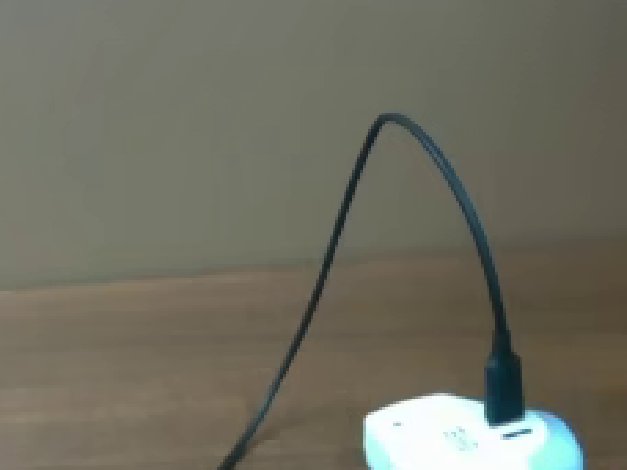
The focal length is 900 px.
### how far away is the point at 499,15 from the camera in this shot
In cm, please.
58.2

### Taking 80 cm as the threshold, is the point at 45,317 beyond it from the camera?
no

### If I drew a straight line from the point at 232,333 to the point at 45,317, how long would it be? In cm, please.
13.5

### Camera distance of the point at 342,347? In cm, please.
52.0

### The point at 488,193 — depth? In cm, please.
62.9

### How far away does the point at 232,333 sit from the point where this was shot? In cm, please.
54.4

